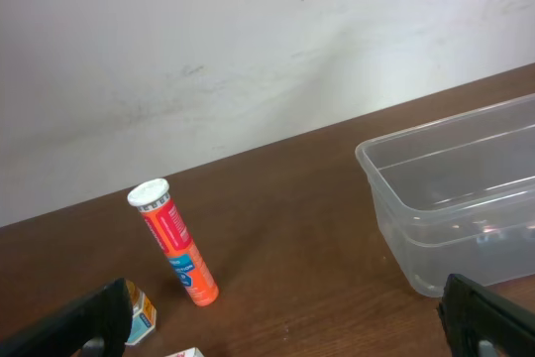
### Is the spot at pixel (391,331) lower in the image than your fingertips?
Yes.

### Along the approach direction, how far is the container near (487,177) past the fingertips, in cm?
Roughly 24.4cm ahead of the tips.

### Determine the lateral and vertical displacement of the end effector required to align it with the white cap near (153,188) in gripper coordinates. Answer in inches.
Go 4.4in left and 2.0in down.

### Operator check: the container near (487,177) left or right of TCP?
Right, no doubt.

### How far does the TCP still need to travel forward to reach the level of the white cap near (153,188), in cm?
Approximately 16.2cm.

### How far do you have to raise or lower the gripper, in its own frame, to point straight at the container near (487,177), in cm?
It's 7.9cm down.

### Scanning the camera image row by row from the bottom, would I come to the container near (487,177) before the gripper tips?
No.

